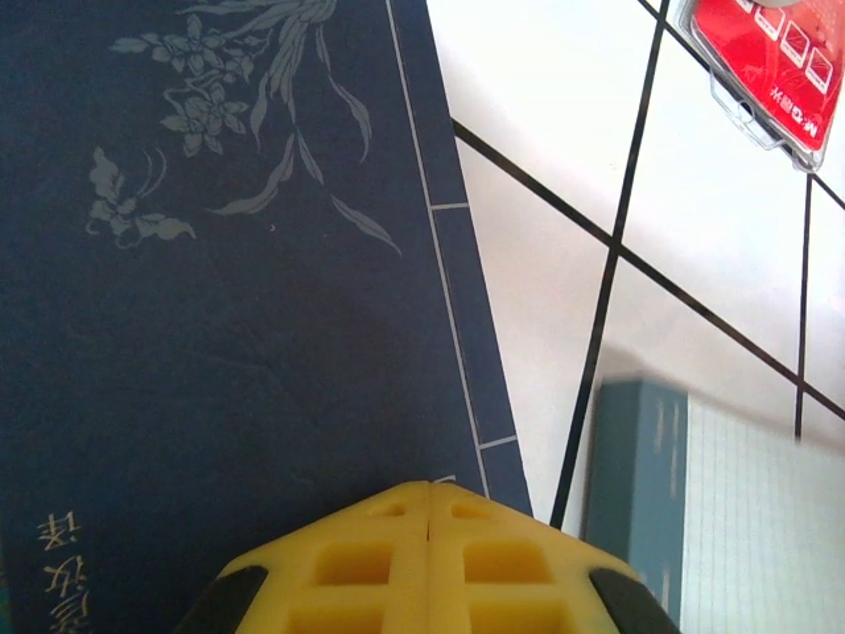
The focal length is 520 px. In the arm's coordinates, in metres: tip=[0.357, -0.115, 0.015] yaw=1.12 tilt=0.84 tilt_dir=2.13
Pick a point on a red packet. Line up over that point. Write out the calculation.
Red packet: pixel (780, 66)
Where the gripper would land: (425, 509)
Error right in the picture ≈ 0.165 m
Error up in the picture ≈ 0.158 m
Picture right, in the arm's axes = (cos(yaw), sin(yaw)) = (cos(1.12), sin(1.12)) = (0.436, 0.900)
Picture up, in the arm's axes = (-sin(yaw), cos(yaw)) = (-0.900, 0.436)
Move = error right * picture right + error up * picture up = 0.165 * (0.436, 0.900) + 0.158 * (-0.900, 0.436) = (-0.070, 0.217) m
New position = tip + move = (0.357, -0.115) + (-0.070, 0.217) = (0.287, 0.102) m
Length of the move = sqrt((-0.070)^2 + 0.217^2) = 0.228 m
Already lined up (within 0.02 m)? 0.228 >= 0.02, so no
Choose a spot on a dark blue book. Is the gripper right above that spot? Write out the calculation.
Dark blue book: pixel (223, 292)
Where the gripper would land: (425, 509)
Error right in the picture ≈ -0.037 m
Error up in the picture ≈ 0.035 m
Picture right, in the arm's axes = (cos(yaw), sin(yaw)) = (cos(1.12), sin(1.12)) = (0.436, 0.900)
Picture up, in the arm's axes = (-sin(yaw), cos(yaw)) = (-0.900, 0.436)
Move = error right * picture right + error up * picture up = -0.037 * (0.436, 0.900) + 0.035 * (-0.900, 0.436) = (-0.048, -0.018) m
New position = tip + move = (0.357, -0.115) + (-0.048, -0.018) = (0.309, -0.133) m
Length of the move = sqrt((-0.048)^2 + (-0.018)^2) = 0.051 m
Lined up (within 0.02 m)? 0.051 >= 0.02, so no
